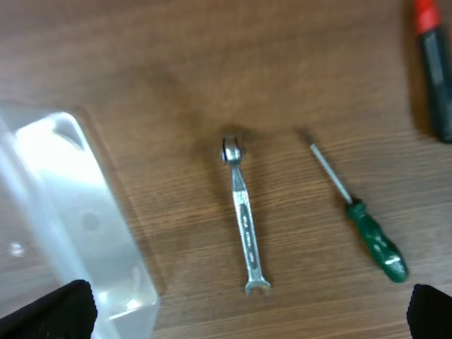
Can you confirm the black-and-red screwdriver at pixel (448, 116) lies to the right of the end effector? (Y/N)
Y
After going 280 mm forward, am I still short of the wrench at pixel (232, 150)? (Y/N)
N
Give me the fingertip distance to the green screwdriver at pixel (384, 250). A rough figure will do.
17 cm
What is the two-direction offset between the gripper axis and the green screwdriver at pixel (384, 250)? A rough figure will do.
10 cm to the right; 7 cm down
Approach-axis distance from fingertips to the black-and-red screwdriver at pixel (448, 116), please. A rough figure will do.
14 cm
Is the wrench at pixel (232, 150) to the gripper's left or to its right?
Left
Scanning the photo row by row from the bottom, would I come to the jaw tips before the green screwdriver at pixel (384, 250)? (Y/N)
Y
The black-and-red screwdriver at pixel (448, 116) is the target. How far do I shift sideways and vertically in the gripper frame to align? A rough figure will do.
13 cm to the right; 2 cm up
